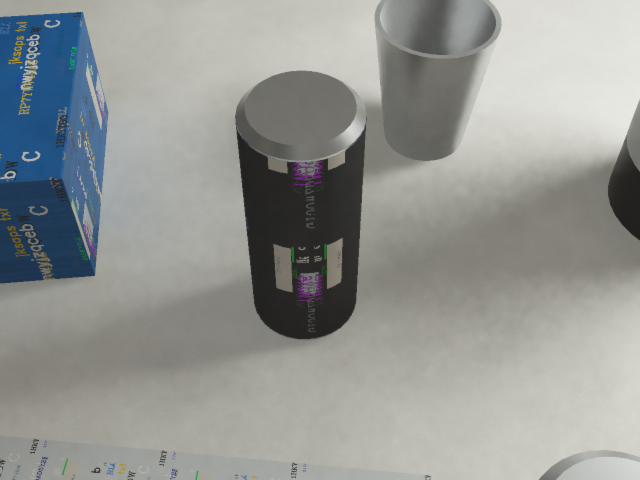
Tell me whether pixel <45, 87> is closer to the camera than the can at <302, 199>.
no
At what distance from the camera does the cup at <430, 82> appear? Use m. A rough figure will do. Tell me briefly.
0.45 m or so.
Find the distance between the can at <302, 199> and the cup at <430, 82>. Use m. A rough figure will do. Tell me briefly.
0.14 m or so.
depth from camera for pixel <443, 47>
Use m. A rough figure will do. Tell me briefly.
It's 0.50 m away.
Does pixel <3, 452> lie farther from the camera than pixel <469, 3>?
no
